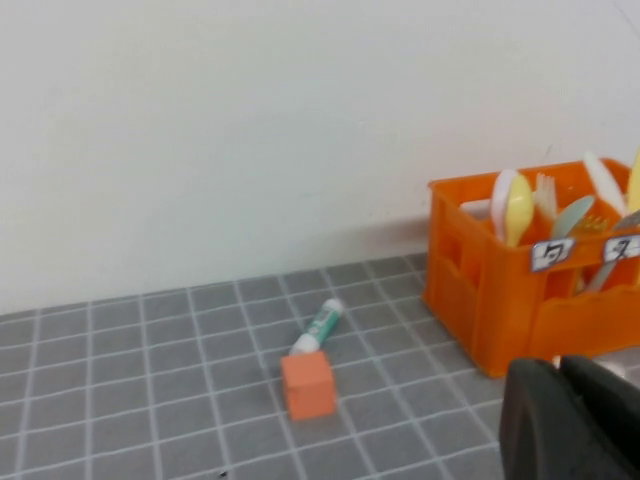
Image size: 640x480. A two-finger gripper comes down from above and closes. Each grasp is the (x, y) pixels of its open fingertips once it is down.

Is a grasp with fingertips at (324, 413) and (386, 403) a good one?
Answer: No

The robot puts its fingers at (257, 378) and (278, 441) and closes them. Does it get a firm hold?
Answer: No

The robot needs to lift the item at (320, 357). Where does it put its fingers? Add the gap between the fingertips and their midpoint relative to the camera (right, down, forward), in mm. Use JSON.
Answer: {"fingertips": [[271, 401], [340, 388]], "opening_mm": 58, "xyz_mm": [-8, 120, 497]}

